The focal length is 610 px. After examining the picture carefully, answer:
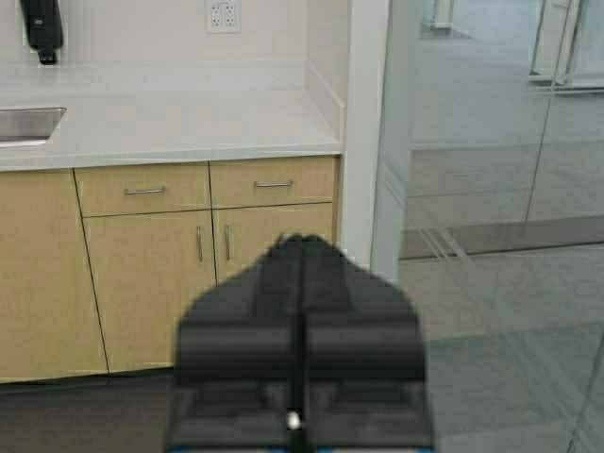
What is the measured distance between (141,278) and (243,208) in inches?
13.59

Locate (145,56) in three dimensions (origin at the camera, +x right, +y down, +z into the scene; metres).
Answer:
(-0.553, -0.491, 1.906)

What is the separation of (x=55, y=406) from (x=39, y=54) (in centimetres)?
103.4

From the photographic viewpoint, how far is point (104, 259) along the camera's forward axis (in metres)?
1.607

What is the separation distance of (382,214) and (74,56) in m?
1.076

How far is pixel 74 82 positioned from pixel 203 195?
0.678m

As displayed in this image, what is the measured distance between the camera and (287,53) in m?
1.974

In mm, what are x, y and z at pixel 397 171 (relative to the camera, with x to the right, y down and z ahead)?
(178, -97, 1434)

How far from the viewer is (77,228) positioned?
1558 millimetres

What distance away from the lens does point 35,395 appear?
180.9cm

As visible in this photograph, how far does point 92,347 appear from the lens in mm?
1725

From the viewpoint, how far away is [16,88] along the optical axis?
1.881 m

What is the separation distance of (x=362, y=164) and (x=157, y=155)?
0.513m

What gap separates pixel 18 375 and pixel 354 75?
1.260 metres

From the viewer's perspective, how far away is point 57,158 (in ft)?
4.773

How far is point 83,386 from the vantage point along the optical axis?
1844mm

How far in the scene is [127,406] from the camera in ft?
5.816

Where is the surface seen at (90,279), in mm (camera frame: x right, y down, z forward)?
(-622, 182, 1629)
